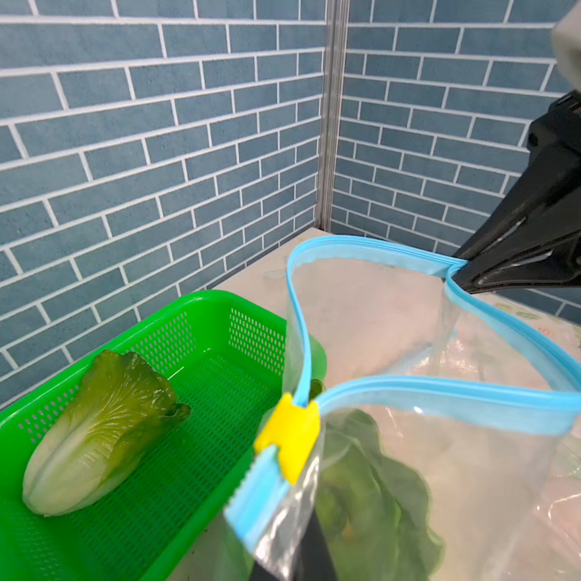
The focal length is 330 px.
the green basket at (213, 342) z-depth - 55 cm
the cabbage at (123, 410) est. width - 10 cm
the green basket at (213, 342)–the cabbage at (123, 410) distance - 20 cm
